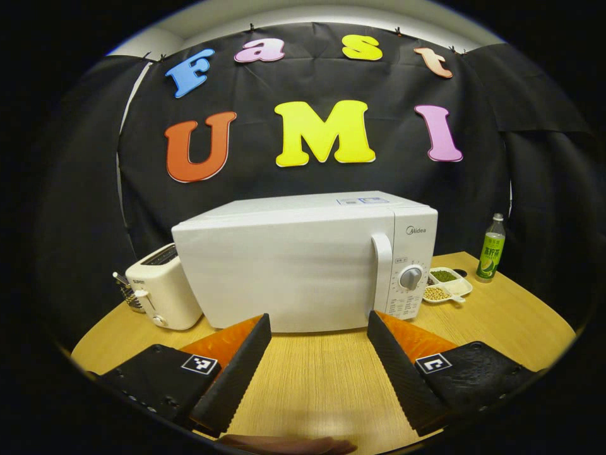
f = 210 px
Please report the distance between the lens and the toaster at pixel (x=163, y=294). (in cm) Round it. The camera is 29 centimeters from the toaster at pixel (x=163, y=294).
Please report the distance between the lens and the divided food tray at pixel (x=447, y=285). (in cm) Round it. The camera is 38 centimeters from the divided food tray at pixel (x=447, y=285).
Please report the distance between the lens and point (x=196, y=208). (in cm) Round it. The camera is 67 centimeters from point (x=196, y=208).
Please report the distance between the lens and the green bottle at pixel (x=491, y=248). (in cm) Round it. The camera is 33 centimeters from the green bottle at pixel (x=491, y=248).
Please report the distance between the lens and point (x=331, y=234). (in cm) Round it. The camera is 26 centimeters from point (x=331, y=234).
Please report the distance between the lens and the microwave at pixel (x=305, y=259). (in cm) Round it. The camera is 27 centimeters from the microwave at pixel (x=305, y=259).
